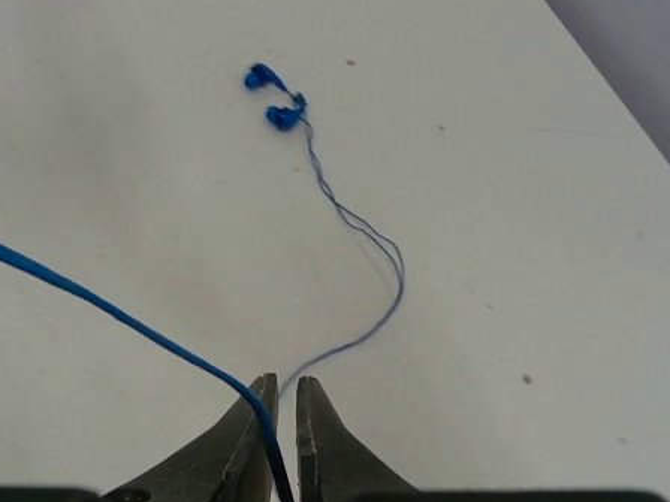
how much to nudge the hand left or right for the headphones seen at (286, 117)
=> Left 1.5 cm
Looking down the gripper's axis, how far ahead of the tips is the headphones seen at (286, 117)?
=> 31.3 cm
